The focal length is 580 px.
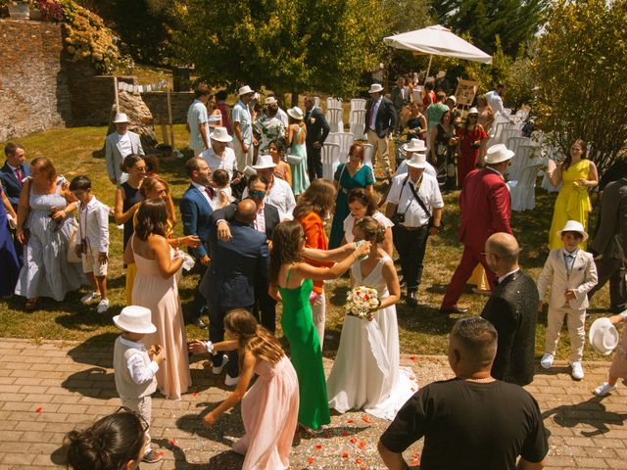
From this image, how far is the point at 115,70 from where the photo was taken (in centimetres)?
1881

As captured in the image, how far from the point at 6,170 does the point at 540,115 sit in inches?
360

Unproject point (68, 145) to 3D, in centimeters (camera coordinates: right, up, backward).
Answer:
(-679, 248, -1599)

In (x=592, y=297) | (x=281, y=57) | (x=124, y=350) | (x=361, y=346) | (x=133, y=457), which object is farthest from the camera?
(x=281, y=57)

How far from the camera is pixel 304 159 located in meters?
11.6

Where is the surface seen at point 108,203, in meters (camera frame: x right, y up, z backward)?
(-4.12, 0.64, -11.61)

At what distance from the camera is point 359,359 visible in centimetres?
565

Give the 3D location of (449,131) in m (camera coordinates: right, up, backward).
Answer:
(2.89, 2.20, -12.31)

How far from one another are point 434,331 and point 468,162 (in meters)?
5.93

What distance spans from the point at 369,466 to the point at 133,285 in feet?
9.35

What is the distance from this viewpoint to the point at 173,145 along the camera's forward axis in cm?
1569

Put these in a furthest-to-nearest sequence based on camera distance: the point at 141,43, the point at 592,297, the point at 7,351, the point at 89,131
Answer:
the point at 141,43
the point at 89,131
the point at 592,297
the point at 7,351

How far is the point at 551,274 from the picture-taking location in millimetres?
6379

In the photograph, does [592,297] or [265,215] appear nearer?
[265,215]

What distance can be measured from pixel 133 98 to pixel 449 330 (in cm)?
1180

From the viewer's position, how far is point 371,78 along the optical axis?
93.1ft

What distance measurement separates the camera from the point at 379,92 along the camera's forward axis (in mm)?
13008

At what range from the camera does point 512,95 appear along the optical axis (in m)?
24.4

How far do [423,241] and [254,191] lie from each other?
262cm

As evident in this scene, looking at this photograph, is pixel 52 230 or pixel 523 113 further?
pixel 523 113

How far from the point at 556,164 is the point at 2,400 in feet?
27.7

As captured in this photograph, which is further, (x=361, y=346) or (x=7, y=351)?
(x=7, y=351)

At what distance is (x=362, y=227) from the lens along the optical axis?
5.31 m
